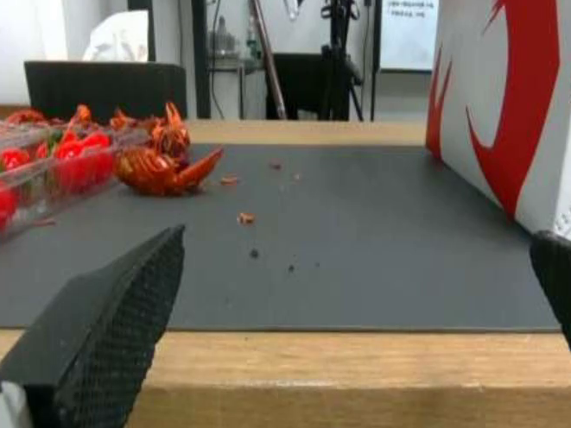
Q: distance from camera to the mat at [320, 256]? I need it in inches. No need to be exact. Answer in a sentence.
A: The estimated depth of the mat at [320, 256] from the camera is 10 in.
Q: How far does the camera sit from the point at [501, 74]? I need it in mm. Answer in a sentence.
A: The distance between the lens and the point at [501, 74] is 301 mm.
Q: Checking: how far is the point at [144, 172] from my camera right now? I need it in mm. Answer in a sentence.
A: The point at [144, 172] has a depth from the camera of 355 mm.
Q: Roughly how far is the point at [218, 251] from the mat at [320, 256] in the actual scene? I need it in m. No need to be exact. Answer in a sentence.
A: The distance from the point at [218, 251] to the mat at [320, 256] is 0.06 m.
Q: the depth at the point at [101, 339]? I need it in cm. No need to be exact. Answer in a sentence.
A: Along the camera's viewing axis, the point at [101, 339] is 8 cm out.
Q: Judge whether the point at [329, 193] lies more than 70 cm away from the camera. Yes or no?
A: no
